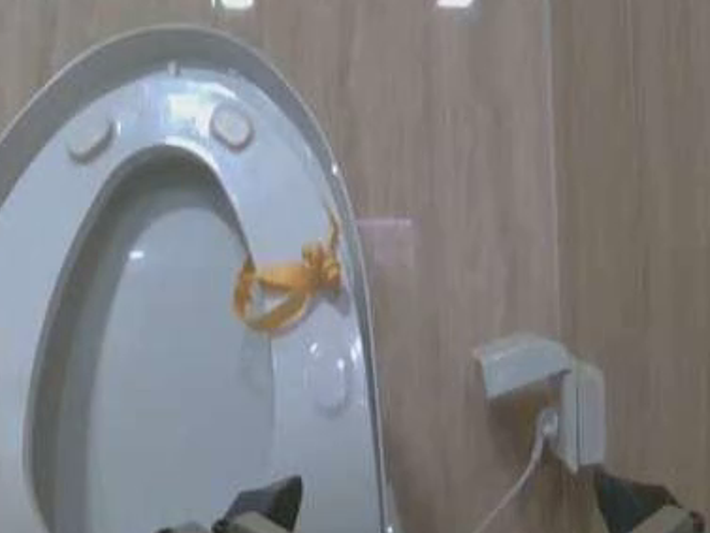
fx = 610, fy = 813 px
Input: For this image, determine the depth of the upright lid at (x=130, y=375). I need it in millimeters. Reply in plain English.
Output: The upright lid at (x=130, y=375) appears at a camera distance of 605 millimetres.
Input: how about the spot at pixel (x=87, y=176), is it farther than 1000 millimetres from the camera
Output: No.
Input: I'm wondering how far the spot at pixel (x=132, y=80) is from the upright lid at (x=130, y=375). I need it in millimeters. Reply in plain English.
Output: The upright lid at (x=130, y=375) and the spot at pixel (x=132, y=80) sit about 232 millimetres from each other.
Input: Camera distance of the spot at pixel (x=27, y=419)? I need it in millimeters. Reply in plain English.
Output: Relative to the camera, the spot at pixel (x=27, y=419) sits at a depth of 544 millimetres.
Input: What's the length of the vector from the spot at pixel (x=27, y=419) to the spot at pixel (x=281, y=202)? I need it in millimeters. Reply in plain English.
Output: A straight line from the spot at pixel (x=27, y=419) to the spot at pixel (x=281, y=202) would be 256 millimetres long.
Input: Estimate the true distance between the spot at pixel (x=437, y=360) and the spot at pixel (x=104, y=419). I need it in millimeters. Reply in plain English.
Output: In the real scene, the spot at pixel (x=437, y=360) and the spot at pixel (x=104, y=419) are separated by 446 millimetres, point to point.
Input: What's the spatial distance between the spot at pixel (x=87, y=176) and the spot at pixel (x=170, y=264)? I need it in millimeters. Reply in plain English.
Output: A straight line from the spot at pixel (x=87, y=176) to the spot at pixel (x=170, y=264) would be 94 millimetres long.
